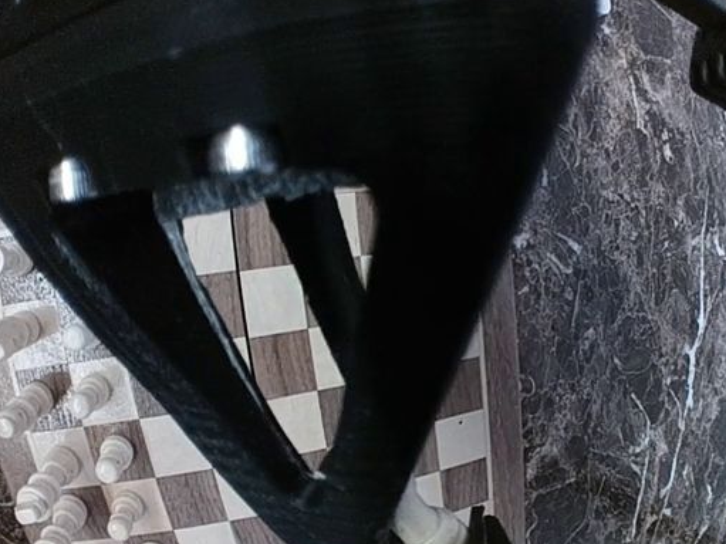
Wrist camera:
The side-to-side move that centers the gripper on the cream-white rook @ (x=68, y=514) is 17.0 cm to the left.
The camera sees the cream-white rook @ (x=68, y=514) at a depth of 16.5 cm.
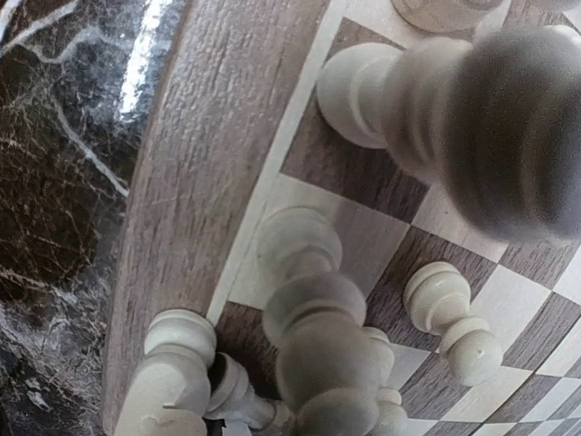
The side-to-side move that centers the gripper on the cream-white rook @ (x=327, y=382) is 0.7 cm to the right.
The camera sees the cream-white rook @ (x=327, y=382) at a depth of 3.2 cm.
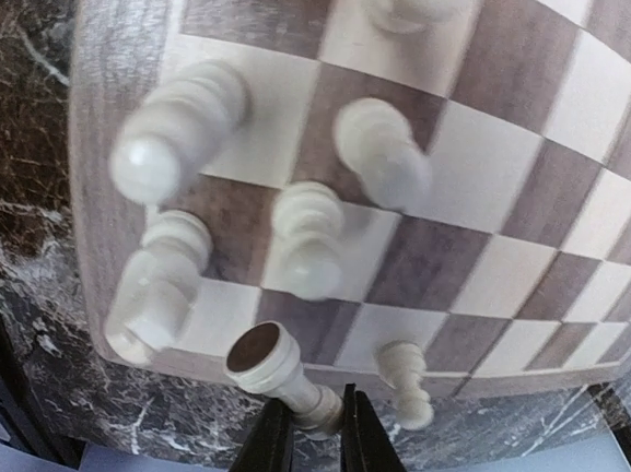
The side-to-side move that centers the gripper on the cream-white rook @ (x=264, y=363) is 1.1 cm to the left.
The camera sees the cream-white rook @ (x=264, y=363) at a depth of 7.0 cm.
